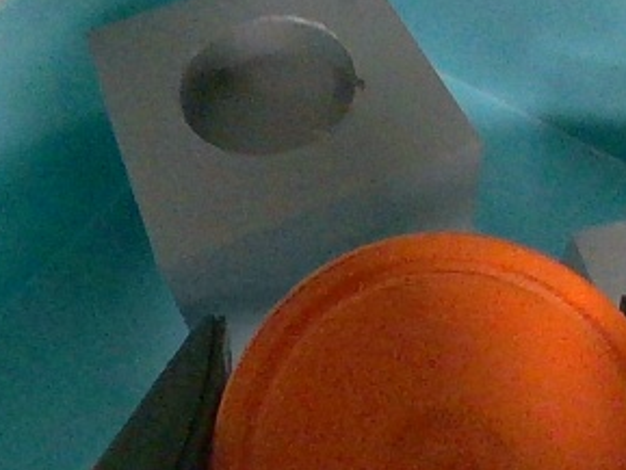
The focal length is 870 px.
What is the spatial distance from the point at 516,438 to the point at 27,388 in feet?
0.764

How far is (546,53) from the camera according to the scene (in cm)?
30.2

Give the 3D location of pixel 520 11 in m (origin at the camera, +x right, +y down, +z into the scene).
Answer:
(0.073, -0.078, 0.295)

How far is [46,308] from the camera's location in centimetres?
29.8

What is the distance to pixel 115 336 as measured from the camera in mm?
293

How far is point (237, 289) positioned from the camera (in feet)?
0.780

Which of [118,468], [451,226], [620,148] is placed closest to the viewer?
[118,468]

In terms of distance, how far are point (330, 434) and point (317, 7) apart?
198 millimetres

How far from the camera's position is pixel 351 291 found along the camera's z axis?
0.087 m

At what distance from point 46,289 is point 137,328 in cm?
3.6

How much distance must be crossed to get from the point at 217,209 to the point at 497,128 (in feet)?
0.480

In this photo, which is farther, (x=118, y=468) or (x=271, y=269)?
(x=271, y=269)

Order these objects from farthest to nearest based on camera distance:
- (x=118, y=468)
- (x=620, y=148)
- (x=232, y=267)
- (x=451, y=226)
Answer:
(x=620, y=148), (x=451, y=226), (x=232, y=267), (x=118, y=468)

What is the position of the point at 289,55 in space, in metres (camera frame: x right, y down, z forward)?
(-0.007, -0.056, 0.265)

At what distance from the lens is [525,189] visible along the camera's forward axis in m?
0.314

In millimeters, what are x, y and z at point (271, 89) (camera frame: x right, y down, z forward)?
(-12, -44, 257)

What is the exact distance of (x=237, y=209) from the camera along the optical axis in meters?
0.224

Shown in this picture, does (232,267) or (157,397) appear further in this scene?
(232,267)

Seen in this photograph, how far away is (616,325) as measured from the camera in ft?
0.278

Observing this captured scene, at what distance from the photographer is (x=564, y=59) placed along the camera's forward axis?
299mm

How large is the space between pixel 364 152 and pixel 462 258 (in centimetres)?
14.6

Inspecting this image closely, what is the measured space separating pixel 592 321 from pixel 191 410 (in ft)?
0.128

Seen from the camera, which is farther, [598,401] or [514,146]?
[514,146]
